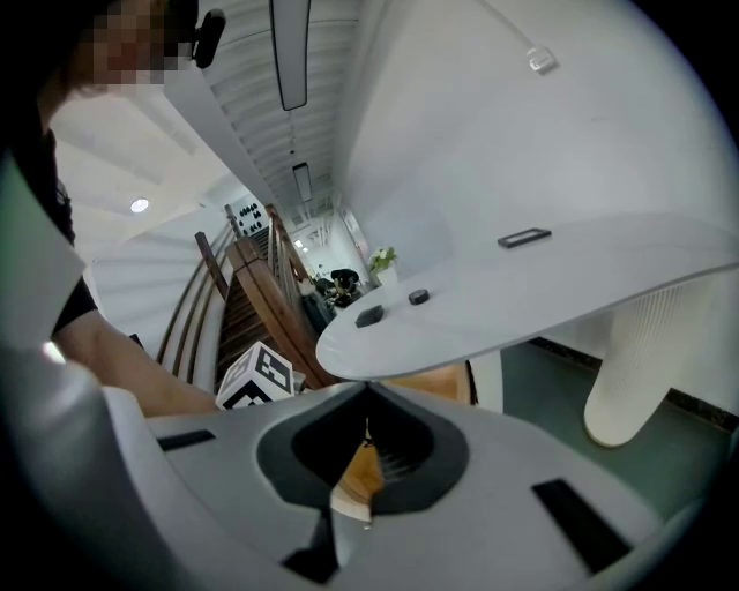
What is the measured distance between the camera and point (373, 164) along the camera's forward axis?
1.57 metres

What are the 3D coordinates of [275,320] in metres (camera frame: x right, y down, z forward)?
(-0.548, 0.142, 0.914)

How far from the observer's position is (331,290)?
4.01 m

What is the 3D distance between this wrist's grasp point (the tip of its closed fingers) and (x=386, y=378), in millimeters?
144

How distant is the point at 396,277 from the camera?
644 millimetres

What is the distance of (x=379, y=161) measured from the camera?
4.756 ft

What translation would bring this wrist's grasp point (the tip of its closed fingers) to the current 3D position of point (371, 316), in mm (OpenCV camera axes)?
(6, -2, 309)

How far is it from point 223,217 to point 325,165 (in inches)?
133.13

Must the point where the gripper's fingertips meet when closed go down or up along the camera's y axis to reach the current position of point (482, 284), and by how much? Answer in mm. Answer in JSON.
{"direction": "up", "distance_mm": 77}

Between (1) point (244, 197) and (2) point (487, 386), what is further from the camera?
(1) point (244, 197)

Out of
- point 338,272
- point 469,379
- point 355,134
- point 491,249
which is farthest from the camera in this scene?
point 338,272

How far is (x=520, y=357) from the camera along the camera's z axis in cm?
79.3

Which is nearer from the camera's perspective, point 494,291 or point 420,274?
point 494,291

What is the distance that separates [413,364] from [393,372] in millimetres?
31

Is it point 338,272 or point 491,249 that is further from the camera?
point 338,272

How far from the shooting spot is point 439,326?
0.920ft

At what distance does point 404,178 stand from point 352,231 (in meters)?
2.40

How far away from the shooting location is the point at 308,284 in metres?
2.56

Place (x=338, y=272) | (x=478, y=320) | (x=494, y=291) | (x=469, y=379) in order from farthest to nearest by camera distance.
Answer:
(x=338, y=272)
(x=469, y=379)
(x=494, y=291)
(x=478, y=320)

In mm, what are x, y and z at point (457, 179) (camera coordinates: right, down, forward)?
(520, -700, 871)

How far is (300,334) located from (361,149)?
1958 millimetres

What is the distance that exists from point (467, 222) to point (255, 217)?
6.42 metres

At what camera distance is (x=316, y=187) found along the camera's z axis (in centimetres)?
319.0

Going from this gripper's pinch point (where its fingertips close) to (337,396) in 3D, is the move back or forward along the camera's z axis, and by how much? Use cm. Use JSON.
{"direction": "back", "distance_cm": 2.0}

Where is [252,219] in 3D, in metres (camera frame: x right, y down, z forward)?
(-4.046, -2.572, 4.960)

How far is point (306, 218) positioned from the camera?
419.0 cm

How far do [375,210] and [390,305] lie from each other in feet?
6.53
